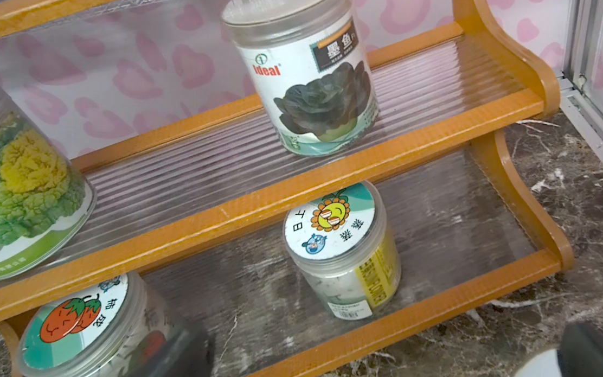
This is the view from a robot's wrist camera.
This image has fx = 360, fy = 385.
How far does the camera sit from the surface at (x=297, y=197)?
[1] 48.7 centimetres [2] 25.1 centimetres
=> [2]
How far from the camera would you say the surface at (x=558, y=18) is?
[1] 24.9 centimetres [2] 43.9 centimetres
=> [2]
What's the z-distance of the surface at (x=55, y=49) from the camera?
[1] 55.4 centimetres [2] 91.3 centimetres
=> [1]
